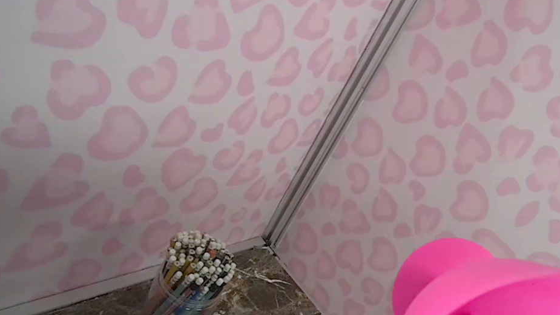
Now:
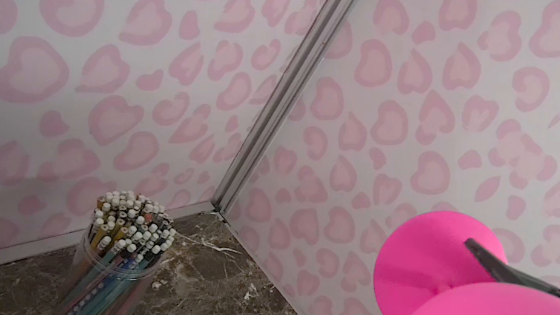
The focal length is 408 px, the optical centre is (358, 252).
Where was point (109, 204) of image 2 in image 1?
[180, 243]
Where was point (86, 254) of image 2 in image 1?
[160, 287]
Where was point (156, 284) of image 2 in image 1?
[216, 314]
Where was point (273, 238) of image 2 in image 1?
[320, 269]
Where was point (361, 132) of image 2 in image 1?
[401, 166]
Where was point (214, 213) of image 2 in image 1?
[265, 247]
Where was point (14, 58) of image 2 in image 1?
[106, 124]
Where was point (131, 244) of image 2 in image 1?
[198, 277]
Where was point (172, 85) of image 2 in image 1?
[230, 135]
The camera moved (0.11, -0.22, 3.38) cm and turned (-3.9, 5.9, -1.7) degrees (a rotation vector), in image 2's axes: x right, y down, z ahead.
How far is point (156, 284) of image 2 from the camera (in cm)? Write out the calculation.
Same point in image 1: (216, 314)
Lens distortion: small
Without the rotation = (216, 314) rotated by (3.9, -5.9, 1.7) degrees = (167, 283)
Parallax in x = 167 − 156 = 11 px
Pixels from centre = 167 − 358 = -191 px
Depth = (focal length × move right − pixels from centre × move ahead) / parallax = (408 × 0.11 − (-191) × 3.38) / 11 = (44.88 − (-645.58)) / 11 = 690.46 / 11 = 62.8 cm
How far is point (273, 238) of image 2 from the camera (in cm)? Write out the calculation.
Same point in image 1: (320, 269)
Lens distortion: small
Without the rotation = (320, 269) rotated by (3.9, -5.9, 1.7) degrees = (277, 239)
Parallax in x = 277 − 273 = 4 px, too small to triangulate
Depth ≈ 87.9 cm
